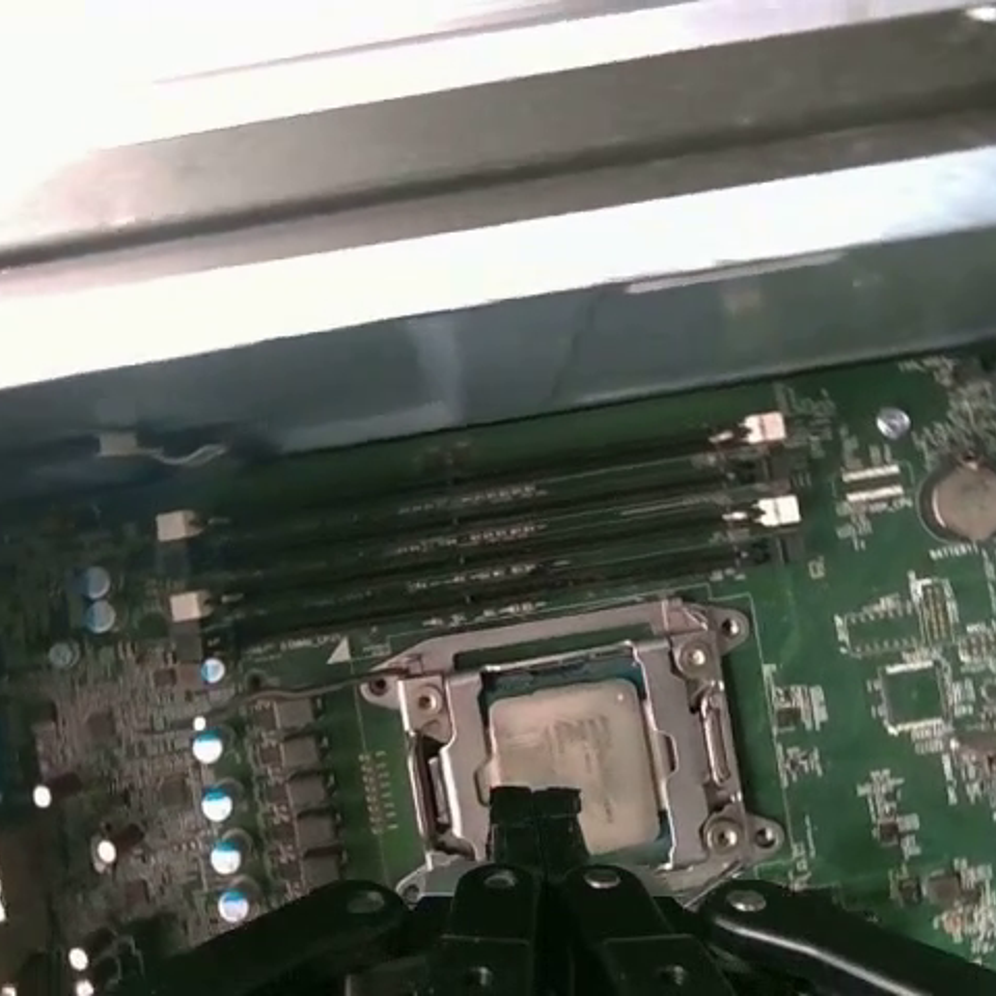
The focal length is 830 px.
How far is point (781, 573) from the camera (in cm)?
21.7
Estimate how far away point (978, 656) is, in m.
0.216
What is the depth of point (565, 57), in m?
0.069
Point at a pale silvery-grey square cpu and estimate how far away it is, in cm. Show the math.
Location: (577, 735)
Opposite edges: (499, 784), (651, 758)
Span in pixels = √((651 - 499)² + (784 - 758)²) = 154 px
Physical span ≈ 3.9 cm
Distance = focal length · physical span / span in pixels = 830 · 3.9 / 154 = 21.0 cm
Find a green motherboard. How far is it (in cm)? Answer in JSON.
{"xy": [181, 675], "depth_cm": 21.8}
